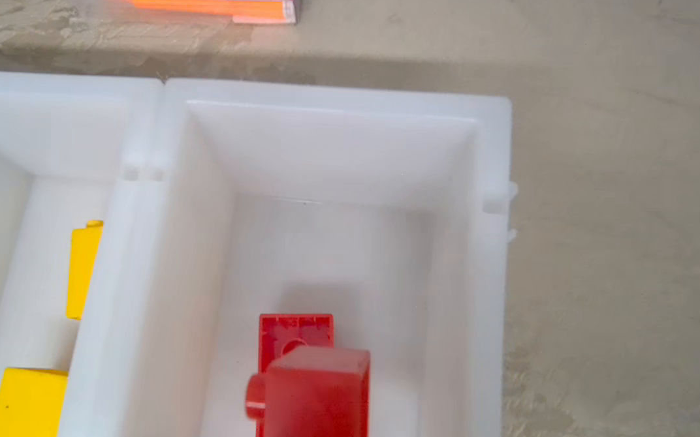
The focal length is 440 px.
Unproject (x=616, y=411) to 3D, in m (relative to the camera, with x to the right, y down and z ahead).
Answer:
(0.113, 0.078, 0.199)

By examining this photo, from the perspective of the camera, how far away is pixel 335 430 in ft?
0.26

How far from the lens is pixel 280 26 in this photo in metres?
0.27

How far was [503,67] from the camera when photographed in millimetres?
253

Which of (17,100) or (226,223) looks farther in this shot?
(226,223)

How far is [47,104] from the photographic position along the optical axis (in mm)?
161

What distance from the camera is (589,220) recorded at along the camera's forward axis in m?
0.23

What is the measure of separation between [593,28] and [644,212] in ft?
0.32

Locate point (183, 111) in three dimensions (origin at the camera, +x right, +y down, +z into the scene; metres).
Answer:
(-0.060, -0.035, 0.155)

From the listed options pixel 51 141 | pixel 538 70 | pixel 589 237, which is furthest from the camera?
pixel 538 70

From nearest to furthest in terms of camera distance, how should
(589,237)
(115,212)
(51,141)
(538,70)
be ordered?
(115,212), (51,141), (589,237), (538,70)

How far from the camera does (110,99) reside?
158 mm

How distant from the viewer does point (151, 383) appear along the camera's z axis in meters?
0.14

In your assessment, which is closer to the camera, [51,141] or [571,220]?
[51,141]

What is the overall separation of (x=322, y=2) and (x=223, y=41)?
0.06 meters

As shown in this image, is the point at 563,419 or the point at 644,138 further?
the point at 644,138

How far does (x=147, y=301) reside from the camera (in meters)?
0.14

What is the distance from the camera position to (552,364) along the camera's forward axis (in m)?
0.20

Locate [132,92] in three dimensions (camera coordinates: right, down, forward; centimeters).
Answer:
(-8.0, -4.3, 15.8)

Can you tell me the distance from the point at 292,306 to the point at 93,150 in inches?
4.53

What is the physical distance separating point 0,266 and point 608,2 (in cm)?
34.6

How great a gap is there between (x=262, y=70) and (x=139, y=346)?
0.567 feet

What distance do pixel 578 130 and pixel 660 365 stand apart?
108mm
